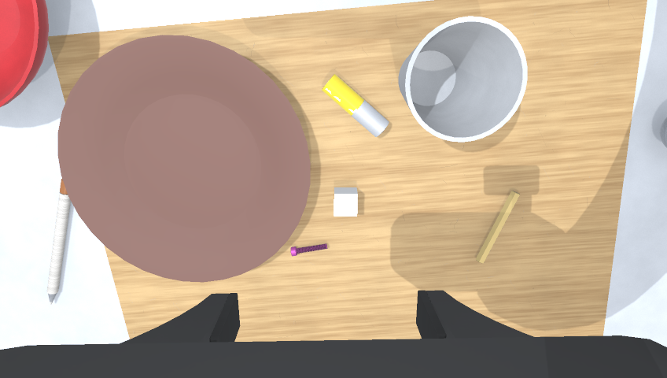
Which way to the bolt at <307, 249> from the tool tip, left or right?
Going by the photo, left.
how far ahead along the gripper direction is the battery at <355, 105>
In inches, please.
Close to 9.4 inches.
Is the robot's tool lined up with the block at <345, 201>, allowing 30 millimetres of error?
no
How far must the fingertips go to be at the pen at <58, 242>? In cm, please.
I estimate 38.6 centimetres.
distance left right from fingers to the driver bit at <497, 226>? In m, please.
Roughly 0.167 metres right for the driver bit at <497, 226>.
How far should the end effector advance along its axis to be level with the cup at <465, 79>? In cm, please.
The cup at <465, 79> is 23.0 centimetres ahead.
